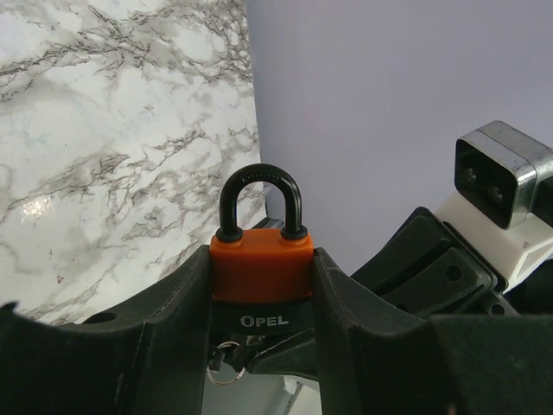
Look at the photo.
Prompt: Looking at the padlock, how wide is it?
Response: 0.041 metres.

